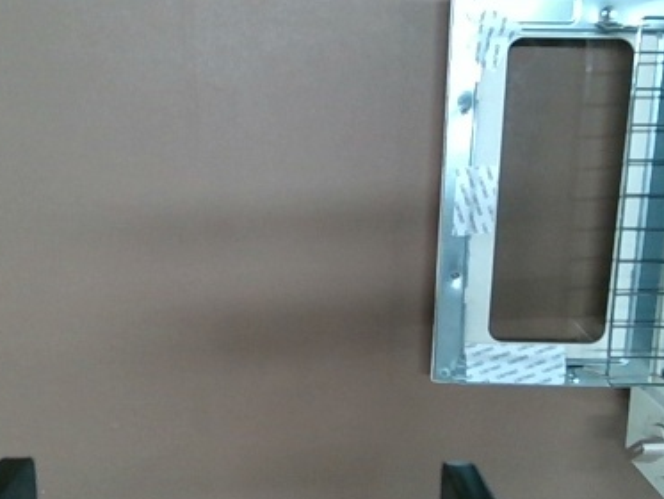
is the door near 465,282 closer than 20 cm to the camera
No
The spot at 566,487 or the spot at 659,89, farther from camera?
spot at 566,487
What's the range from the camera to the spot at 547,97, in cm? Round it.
52
